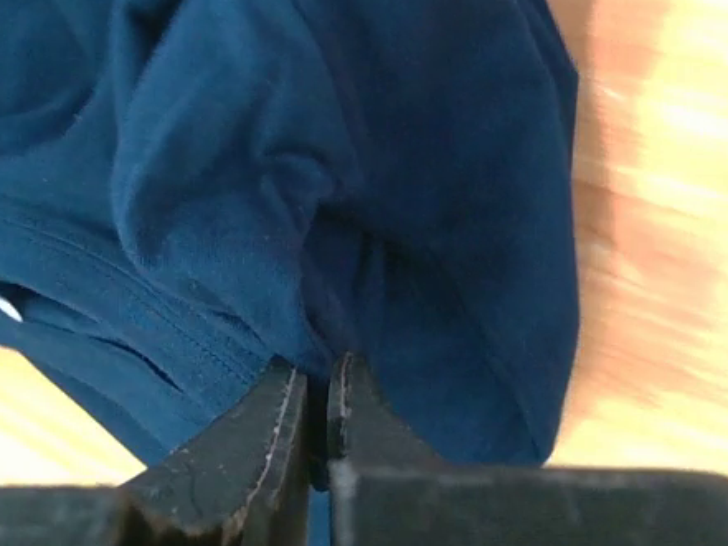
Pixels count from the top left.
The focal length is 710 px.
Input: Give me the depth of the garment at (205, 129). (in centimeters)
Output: 16.6 cm
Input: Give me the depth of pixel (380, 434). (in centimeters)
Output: 9.4 cm
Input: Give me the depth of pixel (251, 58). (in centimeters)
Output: 16.7 cm
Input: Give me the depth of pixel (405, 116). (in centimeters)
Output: 17.9 cm
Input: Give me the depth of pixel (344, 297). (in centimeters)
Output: 18.1 cm
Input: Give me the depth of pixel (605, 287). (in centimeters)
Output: 18.9 cm
